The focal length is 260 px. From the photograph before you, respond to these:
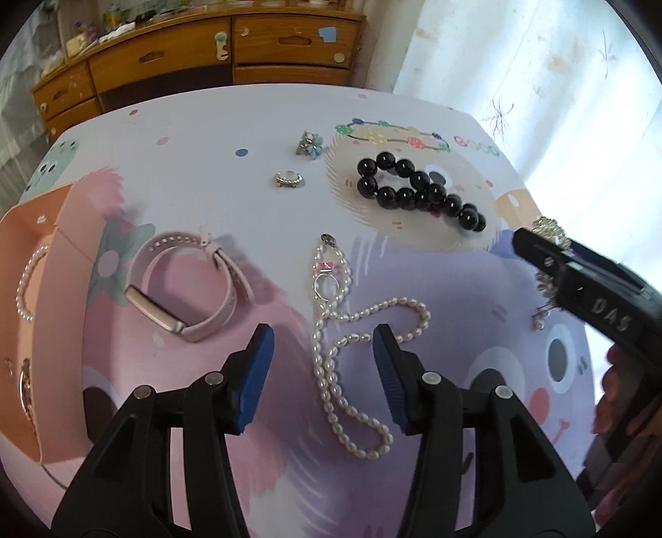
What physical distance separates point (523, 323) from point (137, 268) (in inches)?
11.05

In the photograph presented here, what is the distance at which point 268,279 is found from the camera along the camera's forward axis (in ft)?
0.478

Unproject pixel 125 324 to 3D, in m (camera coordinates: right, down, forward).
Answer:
(-0.123, 0.040, 0.117)

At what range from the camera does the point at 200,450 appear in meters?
0.044

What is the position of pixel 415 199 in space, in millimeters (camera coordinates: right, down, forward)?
(70, -46, 181)

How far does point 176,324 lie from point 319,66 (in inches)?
30.38

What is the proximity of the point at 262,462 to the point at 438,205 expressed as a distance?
0.206m

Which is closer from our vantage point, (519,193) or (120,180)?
(120,180)

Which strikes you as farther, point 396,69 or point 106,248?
point 396,69

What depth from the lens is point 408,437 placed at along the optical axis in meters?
0.112

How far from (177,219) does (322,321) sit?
121 mm

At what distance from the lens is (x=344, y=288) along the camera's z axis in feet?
0.491

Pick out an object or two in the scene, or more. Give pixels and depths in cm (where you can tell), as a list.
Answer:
- white pearl necklace [318,337]
- blue flower clip [310,143]: 19.1 cm
- pink open box [46,323]
- wooden dresser [207,54]
- small oval brooch [288,179]: 17.9 cm
- pink watch band [186,286]

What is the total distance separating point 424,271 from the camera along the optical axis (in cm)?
16.4

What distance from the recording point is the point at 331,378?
0.408ft

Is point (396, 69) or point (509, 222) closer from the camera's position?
point (509, 222)

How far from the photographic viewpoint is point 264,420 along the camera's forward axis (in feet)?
0.358

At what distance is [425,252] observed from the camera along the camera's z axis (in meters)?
0.172
